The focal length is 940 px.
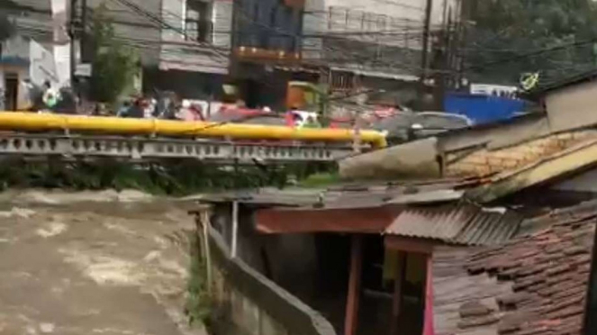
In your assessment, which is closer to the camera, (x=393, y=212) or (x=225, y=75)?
(x=393, y=212)

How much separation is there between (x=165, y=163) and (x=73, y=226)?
285 cm

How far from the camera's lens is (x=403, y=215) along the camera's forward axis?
21.9 ft

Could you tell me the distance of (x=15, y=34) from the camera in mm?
24391

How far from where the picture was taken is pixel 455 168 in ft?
28.4

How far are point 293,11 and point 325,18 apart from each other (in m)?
1.59

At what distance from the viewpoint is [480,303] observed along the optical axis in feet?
15.8

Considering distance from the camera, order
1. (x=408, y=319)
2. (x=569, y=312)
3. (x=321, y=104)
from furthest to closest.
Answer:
(x=321, y=104), (x=408, y=319), (x=569, y=312)

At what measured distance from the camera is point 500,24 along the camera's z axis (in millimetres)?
36688

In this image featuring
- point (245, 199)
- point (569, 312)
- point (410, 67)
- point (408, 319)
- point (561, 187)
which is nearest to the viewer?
point (569, 312)

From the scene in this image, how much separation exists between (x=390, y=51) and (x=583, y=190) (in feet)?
98.4

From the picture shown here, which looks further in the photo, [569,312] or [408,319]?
[408,319]

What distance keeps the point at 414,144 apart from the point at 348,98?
20.3 metres

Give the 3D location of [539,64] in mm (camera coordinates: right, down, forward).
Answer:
(8576, -3664, 33344)

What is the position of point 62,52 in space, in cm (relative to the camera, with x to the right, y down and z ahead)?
(-627, -305, 2492)

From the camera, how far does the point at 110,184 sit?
16.1 meters

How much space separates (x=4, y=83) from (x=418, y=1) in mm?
20014

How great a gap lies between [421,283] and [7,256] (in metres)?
6.30

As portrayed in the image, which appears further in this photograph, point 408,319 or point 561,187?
point 408,319

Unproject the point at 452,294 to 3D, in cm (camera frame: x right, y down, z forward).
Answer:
(84, 69, 511)

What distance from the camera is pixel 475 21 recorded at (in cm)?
3659

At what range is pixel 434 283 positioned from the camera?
539cm

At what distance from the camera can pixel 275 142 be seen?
57.1 ft
